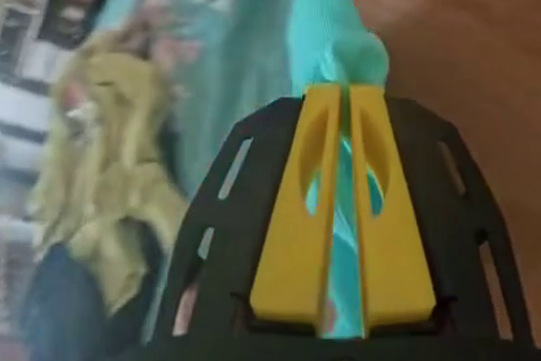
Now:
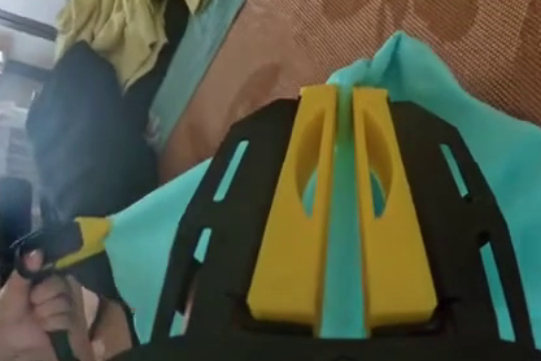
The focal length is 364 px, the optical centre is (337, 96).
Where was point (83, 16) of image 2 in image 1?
[55, 211]
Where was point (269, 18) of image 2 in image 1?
hidden
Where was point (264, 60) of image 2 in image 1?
hidden
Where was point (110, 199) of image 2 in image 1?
out of view
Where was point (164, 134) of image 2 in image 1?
out of view
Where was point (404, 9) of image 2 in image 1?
out of view
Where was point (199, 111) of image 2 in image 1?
out of view
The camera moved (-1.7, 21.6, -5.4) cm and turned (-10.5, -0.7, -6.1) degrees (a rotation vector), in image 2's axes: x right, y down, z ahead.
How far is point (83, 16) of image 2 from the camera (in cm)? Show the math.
Match in image 1: (55, 211)
Lens distortion: too large to triangulate
Estimated depth ≈ 62.9 cm
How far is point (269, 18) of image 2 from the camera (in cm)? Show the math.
Match in image 1: hidden, so can't triangulate
Estimated depth ≈ 39.2 cm
